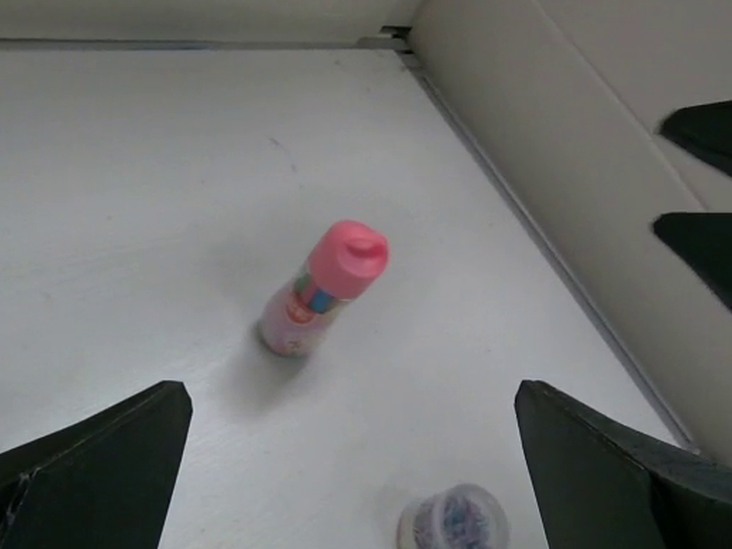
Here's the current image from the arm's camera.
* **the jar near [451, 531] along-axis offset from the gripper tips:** 4.4 centimetres.
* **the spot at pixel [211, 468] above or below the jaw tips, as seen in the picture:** Below.
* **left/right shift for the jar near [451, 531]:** Right: 5.7 centimetres.
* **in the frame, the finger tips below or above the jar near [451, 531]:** Above.
